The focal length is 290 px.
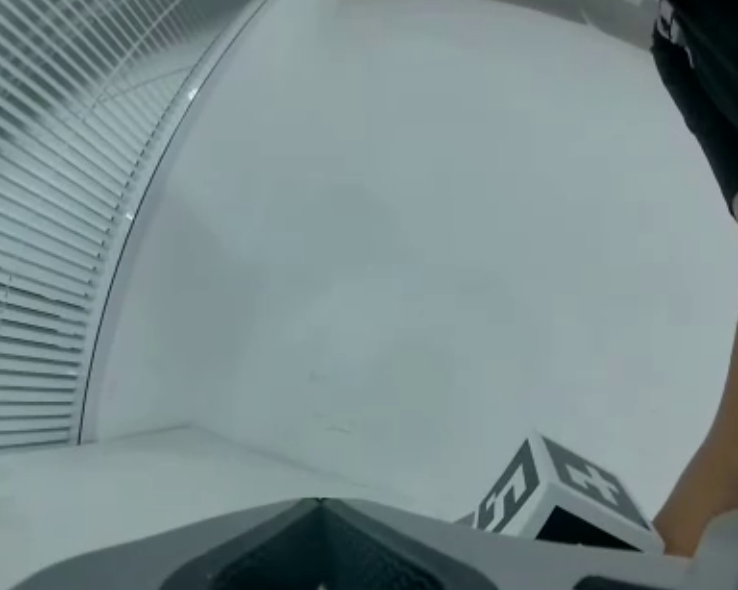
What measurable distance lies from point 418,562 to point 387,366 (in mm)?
566

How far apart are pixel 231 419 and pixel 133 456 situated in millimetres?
276

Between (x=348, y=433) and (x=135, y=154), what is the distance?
0.726m

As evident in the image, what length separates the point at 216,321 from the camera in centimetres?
67.0

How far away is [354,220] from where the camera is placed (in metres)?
0.690

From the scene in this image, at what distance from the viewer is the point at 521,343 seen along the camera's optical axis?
592 millimetres

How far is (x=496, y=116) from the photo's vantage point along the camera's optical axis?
2.445 feet

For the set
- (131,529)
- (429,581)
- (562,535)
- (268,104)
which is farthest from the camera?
(268,104)

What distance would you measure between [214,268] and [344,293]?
33.7cm

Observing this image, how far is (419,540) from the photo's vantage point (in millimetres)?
61

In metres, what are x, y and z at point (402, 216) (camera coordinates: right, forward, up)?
(0.078, 0.682, 0.183)

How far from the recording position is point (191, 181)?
57.1cm

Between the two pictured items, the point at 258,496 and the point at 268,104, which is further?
the point at 268,104

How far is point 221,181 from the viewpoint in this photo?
0.668m

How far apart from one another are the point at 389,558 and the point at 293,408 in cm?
61.0

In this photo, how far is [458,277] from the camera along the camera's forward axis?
63.6 cm

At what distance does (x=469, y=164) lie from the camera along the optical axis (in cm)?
71.2

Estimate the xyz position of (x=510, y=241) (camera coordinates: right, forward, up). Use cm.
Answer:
(32.0, 64.9, 12.9)

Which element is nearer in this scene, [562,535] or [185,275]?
[562,535]

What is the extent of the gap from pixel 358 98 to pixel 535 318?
0.723 m

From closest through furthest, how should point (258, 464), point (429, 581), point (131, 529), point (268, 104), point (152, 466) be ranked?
point (429, 581), point (131, 529), point (152, 466), point (258, 464), point (268, 104)

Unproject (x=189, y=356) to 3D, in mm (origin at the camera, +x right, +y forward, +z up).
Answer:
(-430, 602, -135)

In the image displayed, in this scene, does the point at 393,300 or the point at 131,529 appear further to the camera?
the point at 393,300
